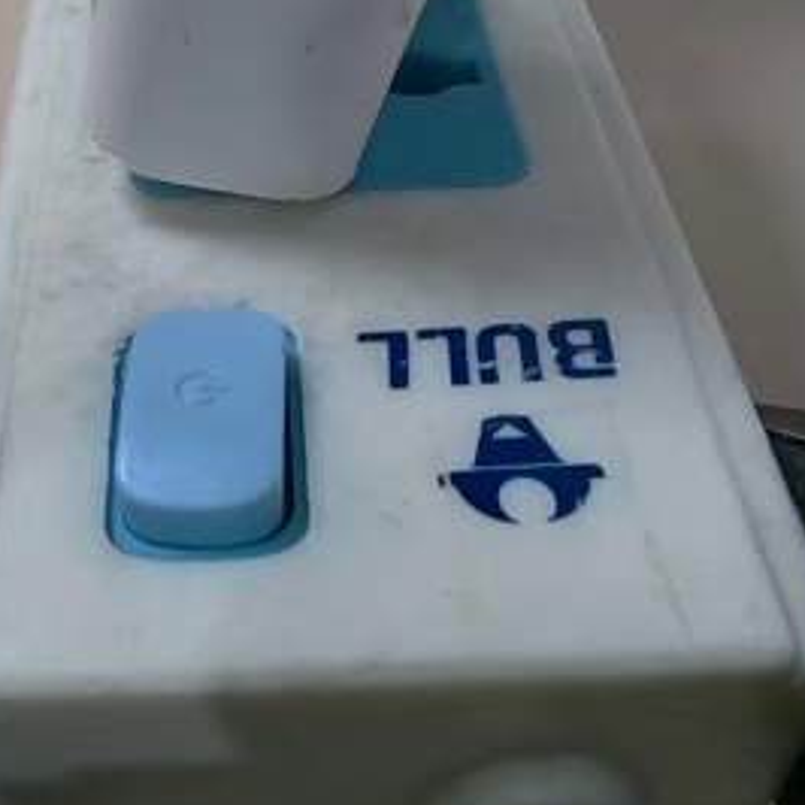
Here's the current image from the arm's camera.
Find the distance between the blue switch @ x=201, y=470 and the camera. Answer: approx. 7.1 cm
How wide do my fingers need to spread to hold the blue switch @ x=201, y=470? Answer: approx. 1.1 cm
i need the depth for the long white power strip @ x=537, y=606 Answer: approx. 6.8 cm
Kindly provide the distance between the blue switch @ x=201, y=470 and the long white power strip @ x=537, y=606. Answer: approx. 2.1 cm
